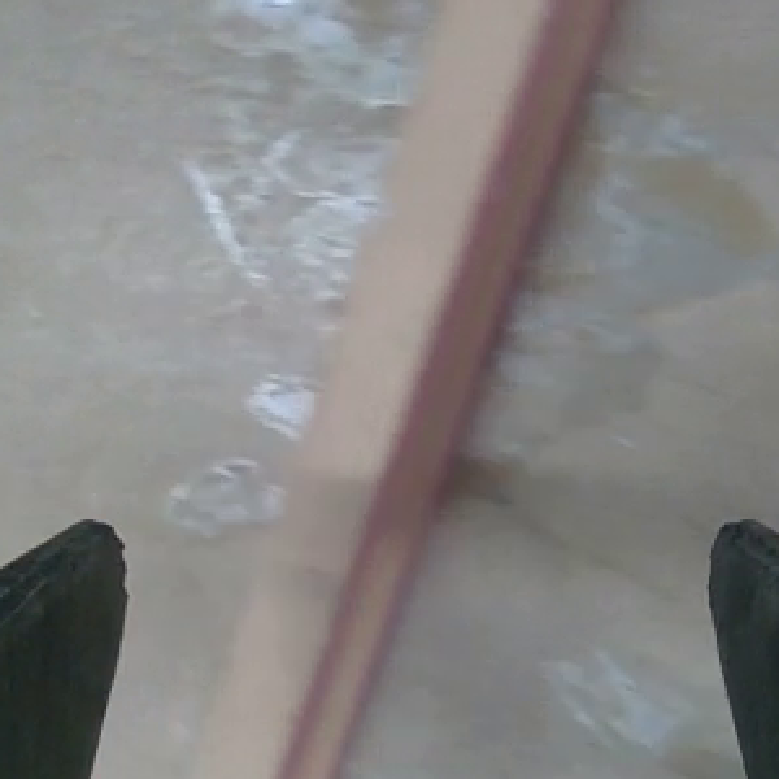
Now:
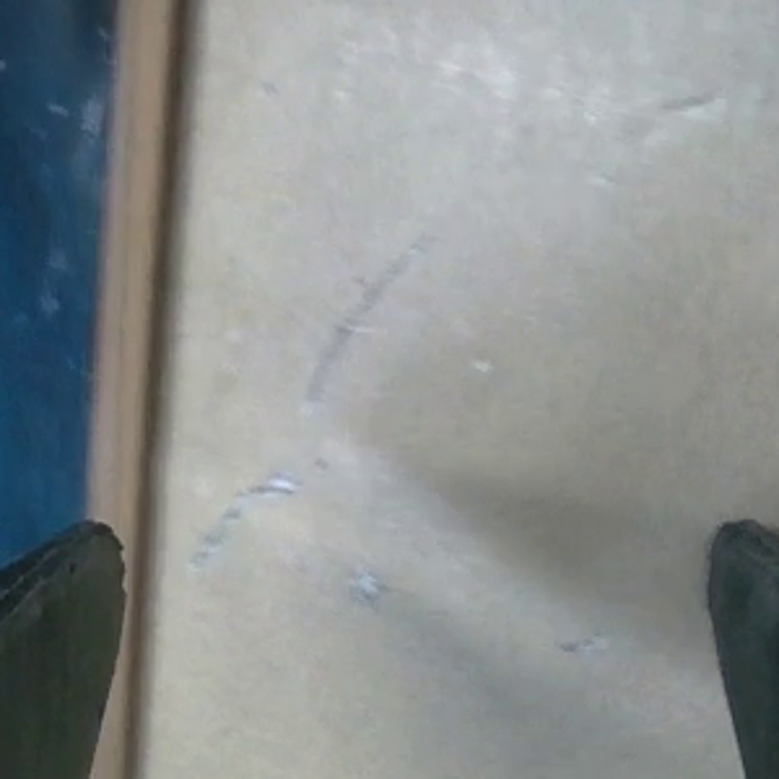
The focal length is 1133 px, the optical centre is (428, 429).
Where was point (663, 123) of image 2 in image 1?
hidden
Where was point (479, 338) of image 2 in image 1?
out of view
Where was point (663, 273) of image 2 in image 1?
out of view
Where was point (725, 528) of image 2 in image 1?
on the gripper
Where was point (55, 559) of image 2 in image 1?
on the gripper
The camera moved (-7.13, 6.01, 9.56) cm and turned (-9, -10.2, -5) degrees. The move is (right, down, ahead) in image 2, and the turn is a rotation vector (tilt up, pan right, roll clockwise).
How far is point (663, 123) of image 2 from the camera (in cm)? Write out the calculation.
Match in image 1: hidden, so can't triangulate
Depth ≈ 14.2 cm
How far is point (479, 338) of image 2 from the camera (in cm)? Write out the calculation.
Match in image 1: out of view, so can't triangulate
Depth ≈ 16.0 cm
